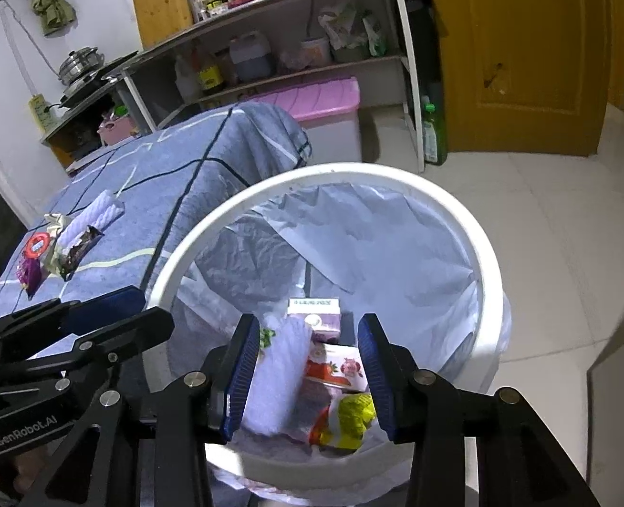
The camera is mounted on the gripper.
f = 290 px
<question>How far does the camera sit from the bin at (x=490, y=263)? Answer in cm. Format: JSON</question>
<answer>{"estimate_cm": 14.8}</answer>
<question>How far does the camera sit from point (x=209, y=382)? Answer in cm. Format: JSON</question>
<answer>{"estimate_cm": 7.6}</answer>
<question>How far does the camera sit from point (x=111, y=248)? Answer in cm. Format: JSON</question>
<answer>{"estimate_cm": 27.0}</answer>
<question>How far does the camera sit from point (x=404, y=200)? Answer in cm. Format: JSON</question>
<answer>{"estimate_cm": 22.5}</answer>
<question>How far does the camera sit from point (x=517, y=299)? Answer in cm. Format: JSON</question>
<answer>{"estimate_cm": 62.1}</answer>
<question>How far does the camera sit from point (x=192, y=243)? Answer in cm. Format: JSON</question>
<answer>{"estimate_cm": 23.6}</answer>
